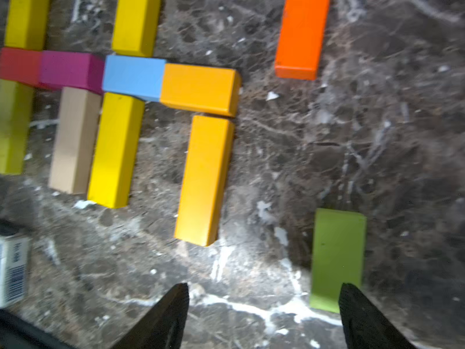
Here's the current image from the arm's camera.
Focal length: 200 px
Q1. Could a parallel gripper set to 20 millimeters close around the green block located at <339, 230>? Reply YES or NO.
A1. NO

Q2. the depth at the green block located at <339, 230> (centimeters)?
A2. 12.6 centimeters

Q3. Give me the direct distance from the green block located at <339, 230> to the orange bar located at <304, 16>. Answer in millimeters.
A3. 135 millimeters

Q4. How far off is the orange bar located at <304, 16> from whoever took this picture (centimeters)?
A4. 13.2 centimeters

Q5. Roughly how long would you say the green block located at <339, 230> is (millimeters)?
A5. 61 millimeters

